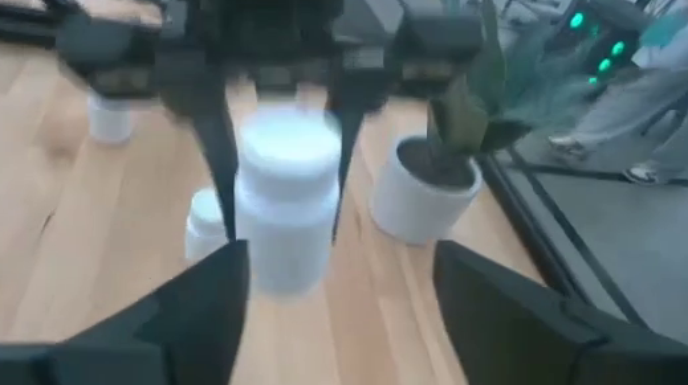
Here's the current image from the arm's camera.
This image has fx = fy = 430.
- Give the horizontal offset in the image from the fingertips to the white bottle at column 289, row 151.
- left by 1.4cm
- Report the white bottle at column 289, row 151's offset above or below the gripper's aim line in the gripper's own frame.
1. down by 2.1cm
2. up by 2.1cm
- 2
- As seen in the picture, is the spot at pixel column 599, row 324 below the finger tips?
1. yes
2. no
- 1
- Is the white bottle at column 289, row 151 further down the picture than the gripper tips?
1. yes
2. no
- 2
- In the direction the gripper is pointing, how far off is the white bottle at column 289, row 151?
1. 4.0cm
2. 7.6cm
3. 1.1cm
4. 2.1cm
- 1
